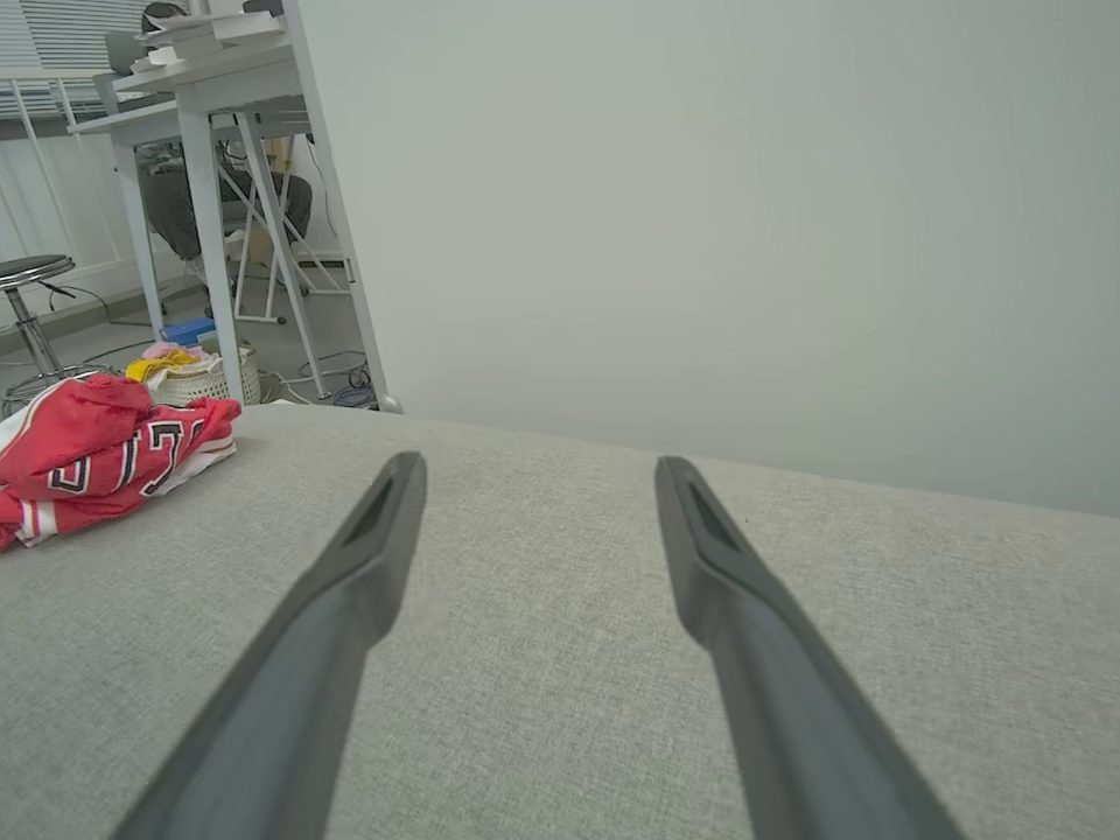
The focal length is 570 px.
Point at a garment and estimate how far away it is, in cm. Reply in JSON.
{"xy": [91, 467], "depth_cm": 37.8}
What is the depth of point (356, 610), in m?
0.079
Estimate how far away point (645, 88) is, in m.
0.523
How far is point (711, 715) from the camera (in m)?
0.226
